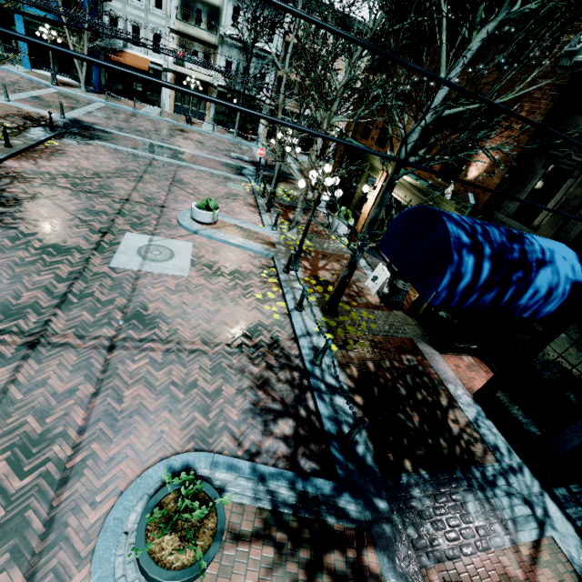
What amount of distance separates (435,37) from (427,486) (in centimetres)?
1425

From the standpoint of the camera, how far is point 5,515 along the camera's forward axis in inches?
144

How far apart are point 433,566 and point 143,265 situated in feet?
29.6

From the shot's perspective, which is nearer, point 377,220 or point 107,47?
point 377,220

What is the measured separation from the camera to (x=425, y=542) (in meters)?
4.69

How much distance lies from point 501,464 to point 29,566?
27.0 feet

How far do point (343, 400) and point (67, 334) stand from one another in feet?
19.5

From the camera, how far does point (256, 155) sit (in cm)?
2470

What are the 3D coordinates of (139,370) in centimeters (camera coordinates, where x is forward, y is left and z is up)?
(576, 300, -158)

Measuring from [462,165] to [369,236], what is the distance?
15655 mm

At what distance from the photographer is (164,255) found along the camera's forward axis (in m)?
9.06

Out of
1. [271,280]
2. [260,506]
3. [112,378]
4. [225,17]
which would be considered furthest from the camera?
[225,17]

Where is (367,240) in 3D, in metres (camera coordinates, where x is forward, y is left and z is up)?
(7.50, -1.98, 1.30)

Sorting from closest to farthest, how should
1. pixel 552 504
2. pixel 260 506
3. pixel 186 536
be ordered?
pixel 186 536, pixel 260 506, pixel 552 504

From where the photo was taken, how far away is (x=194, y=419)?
5.31 meters

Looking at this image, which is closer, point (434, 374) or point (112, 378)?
point (112, 378)

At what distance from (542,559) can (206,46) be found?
35754 mm

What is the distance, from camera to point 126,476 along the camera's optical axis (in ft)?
14.3

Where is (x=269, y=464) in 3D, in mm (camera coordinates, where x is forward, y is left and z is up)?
(5078, 373, -3023)

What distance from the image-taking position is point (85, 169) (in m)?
12.4

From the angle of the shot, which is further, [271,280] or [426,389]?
[271,280]

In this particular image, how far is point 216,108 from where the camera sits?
94.2ft

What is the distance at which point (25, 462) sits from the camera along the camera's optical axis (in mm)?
4121
